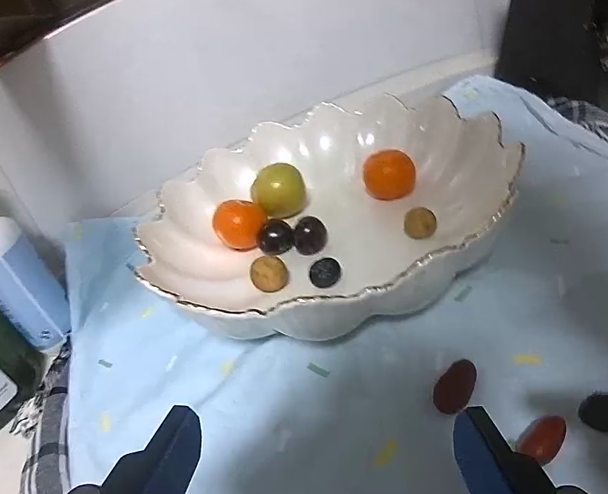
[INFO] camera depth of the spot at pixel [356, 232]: 32.8 centimetres
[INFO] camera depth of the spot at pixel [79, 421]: 25.1 centimetres
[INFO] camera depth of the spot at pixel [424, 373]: 21.6 centimetres
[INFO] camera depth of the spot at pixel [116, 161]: 37.0 centimetres
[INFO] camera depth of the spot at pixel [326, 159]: 40.4 centimetres
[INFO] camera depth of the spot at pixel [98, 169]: 36.4 centimetres
